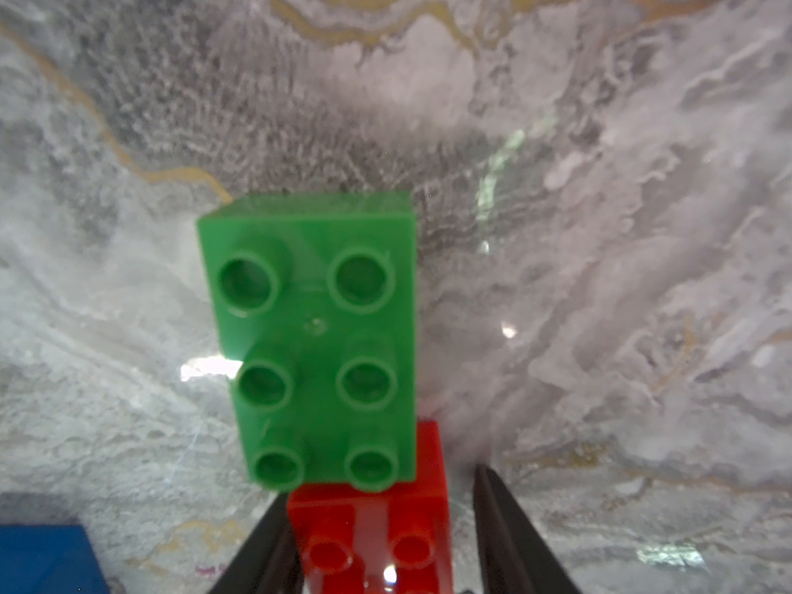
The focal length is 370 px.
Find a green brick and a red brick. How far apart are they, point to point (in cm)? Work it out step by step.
Green brick: at (311, 329), depth ≈ 5.7 cm
Red brick: at (375, 551), depth ≈ 7.5 cm
Gap in the image plane ≈ 4.5 cm
Depth gap = 7.5 − 5.7 = 1.8 cm
Total distance = √(gap in the image plane² + depth gap²) = √(4.5² + 1.8²) = 4.8 cm
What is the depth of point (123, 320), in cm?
8.0
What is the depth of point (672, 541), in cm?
10.3
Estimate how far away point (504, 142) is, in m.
0.067
